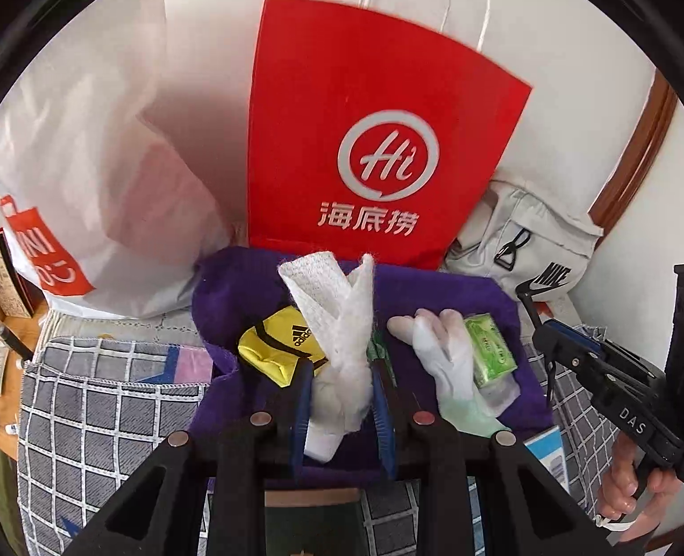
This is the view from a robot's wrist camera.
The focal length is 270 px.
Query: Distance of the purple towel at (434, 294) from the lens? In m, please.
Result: roughly 0.311 m
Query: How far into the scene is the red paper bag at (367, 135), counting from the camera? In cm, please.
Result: roughly 18.8 cm
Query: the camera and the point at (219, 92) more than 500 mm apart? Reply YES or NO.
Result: NO
